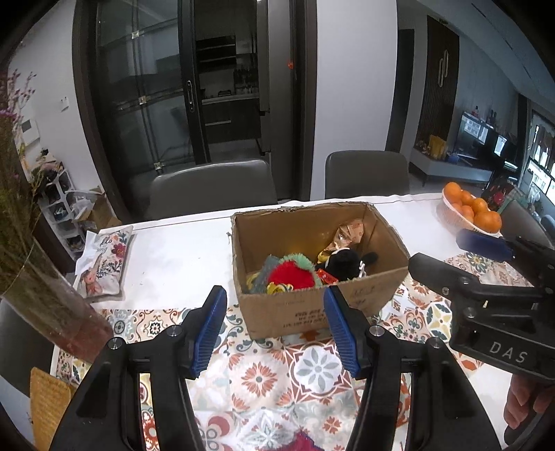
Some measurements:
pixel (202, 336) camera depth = 80 millimetres
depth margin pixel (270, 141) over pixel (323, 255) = 1114 millimetres
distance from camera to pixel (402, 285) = 386 millimetres
